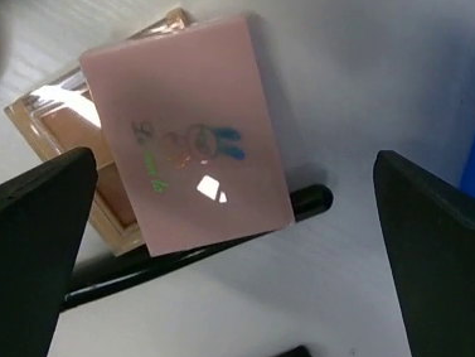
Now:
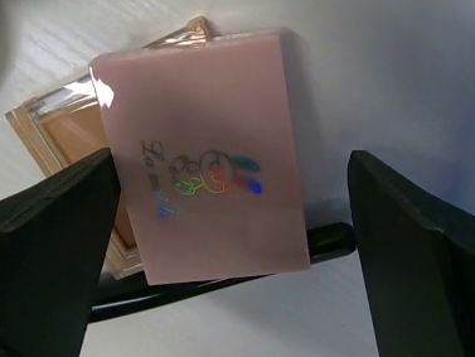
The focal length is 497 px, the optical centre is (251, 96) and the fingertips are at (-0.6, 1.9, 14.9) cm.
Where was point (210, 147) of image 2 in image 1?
[194, 121]
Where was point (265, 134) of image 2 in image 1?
[241, 105]
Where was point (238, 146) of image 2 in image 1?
[219, 119]
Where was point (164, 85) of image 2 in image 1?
[148, 69]
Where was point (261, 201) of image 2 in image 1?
[244, 167]
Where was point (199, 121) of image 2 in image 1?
[182, 100]
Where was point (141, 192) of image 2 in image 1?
[136, 170]
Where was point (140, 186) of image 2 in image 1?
[135, 164]
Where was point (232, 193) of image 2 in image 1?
[218, 162]
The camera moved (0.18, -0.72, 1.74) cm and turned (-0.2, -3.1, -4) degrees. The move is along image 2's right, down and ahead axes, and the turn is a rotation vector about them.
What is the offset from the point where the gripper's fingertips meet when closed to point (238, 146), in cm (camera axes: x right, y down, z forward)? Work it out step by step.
Match in image 1: (219, 119)
Lens distortion: small
Corrected for the turn = (219, 119) rotated by (0.2, 3.1, 4) degrees = (244, 116)
Parallax in y = 116 - 146 = -30 px
Pixels from centre = 116 - 96 = 20 px
Depth = (focal length * move down - pixels from centre * move ahead) / parallax = (497 * (-0.72) - 20 * 1.74) / (-30) = (-357.84 - 34.8) / (-30) = -392.64 / (-30) = 13.1 cm
Right of the camera = (x - centre x) * depth / focal length = (238 - 251) * 13.1 / 497 = -0.3 cm
Down from the camera = (y - centre y) * depth / focal length = (146 - 96) * 13.1 / 497 = 1.3 cm
Offset = (right, down, depth) - fingertips = (-0.3, 1.3, 13.1) - (-0.6, 1.9, 14.9) = (0.3, -0.6, -1.8) cm
Between the fingers? maybe
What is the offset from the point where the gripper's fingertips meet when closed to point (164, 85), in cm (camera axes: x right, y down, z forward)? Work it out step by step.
Match in image 1: (148, 69)
Lens distortion: small
Corrected for the turn = (148, 69) rotated by (0.2, 3.1, 4) degrees = (178, 61)
Parallax in y = 61 - 85 = -24 px
Pixels from centre = 61 - 96 = -35 px
Depth = (focal length * move down - pixels from centre * move ahead) / parallax = (497 * (-0.72) - (-35) * 1.74) / (-24) = (-357.84 - (-60.9)) / (-24) = -296.94 / (-24) = 12.4 cm
Right of the camera = (x - centre x) * depth / focal length = (164 - 251) * 12.4 / 497 = -2.2 cm
Down from the camera = (y - centre y) * depth / focal length = (85 - 96) * 12.4 / 497 = -0.3 cm
Offset = (right, down, depth) - fingertips = (-2.2, -0.3, 12.4) - (-0.6, 1.9, 14.9) = (-1.6, -2.2, -2.5) cm
Between the fingers? no
